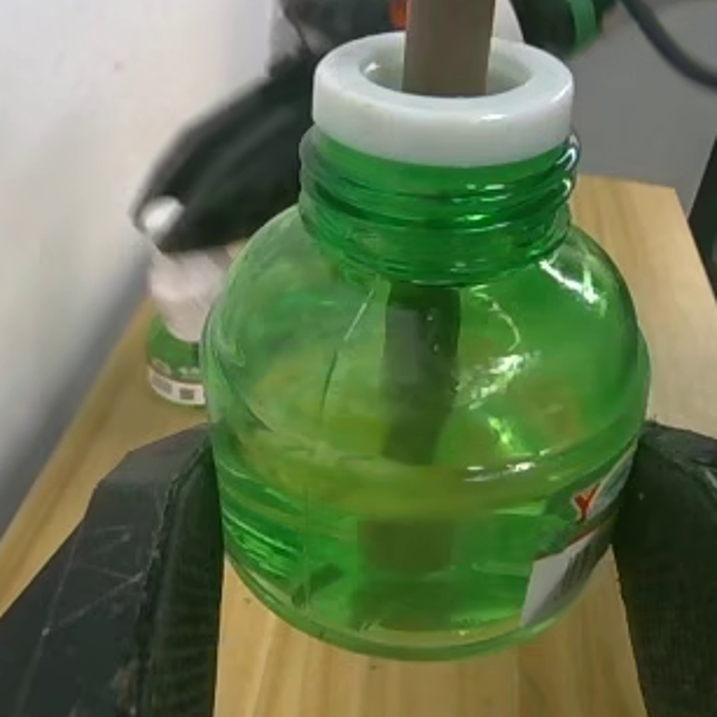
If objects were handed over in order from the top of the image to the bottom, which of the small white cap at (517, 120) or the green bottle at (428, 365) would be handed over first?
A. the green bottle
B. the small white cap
B. the small white cap
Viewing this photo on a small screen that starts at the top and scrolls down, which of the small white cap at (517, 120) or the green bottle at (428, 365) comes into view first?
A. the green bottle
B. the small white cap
B. the small white cap
